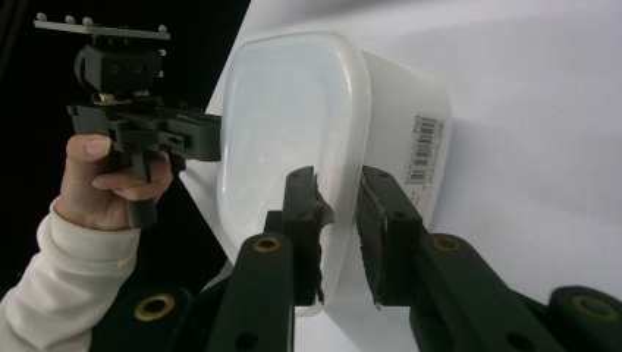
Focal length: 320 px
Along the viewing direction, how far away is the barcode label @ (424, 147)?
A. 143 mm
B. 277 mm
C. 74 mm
A. 143 mm
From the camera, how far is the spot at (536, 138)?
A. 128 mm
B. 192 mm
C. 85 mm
A. 128 mm
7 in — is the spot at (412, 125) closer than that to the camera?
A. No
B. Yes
B. Yes
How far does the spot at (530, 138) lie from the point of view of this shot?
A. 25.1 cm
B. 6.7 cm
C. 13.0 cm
C. 13.0 cm
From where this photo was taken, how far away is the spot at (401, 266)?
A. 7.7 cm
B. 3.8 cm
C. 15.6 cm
A. 7.7 cm
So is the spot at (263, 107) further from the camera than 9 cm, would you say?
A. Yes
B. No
A. Yes
